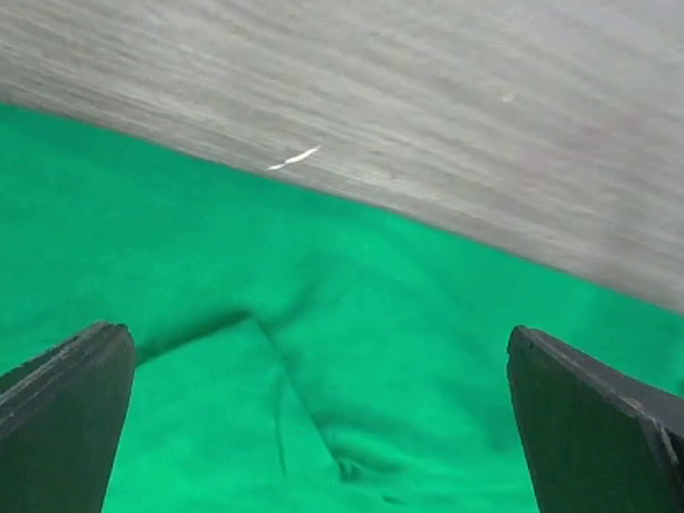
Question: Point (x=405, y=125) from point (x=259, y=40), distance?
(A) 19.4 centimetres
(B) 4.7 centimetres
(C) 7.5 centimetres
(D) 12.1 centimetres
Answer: C

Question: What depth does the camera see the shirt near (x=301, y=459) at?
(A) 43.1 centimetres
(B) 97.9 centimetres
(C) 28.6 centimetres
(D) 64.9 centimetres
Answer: C

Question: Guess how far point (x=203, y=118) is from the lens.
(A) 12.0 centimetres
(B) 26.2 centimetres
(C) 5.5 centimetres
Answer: B

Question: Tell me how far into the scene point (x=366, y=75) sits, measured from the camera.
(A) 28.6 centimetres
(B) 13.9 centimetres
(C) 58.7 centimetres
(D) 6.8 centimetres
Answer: A

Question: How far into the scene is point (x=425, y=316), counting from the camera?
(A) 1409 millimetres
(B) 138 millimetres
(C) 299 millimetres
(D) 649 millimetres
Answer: C

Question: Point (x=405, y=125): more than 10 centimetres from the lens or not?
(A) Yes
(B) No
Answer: A

